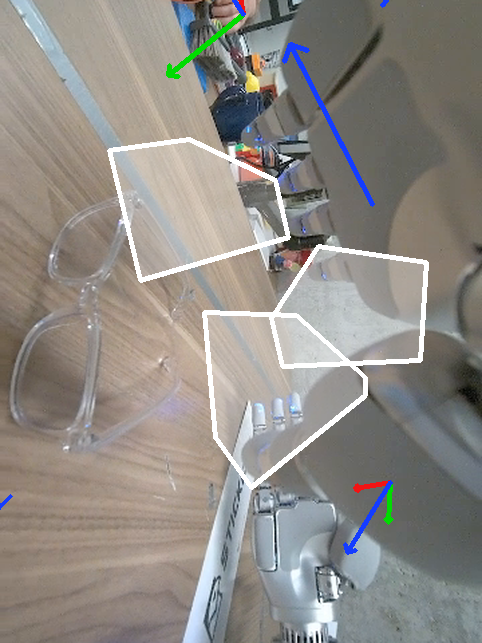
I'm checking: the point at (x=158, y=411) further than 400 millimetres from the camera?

No

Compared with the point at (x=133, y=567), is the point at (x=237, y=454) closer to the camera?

No

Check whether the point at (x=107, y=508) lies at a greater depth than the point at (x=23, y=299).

Yes

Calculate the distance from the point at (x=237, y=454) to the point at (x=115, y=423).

Roughly 267 millimetres

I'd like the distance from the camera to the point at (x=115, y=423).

Roughly 226 millimetres

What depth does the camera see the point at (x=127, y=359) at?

Roughly 237 millimetres

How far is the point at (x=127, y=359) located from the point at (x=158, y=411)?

Roughly 63 millimetres

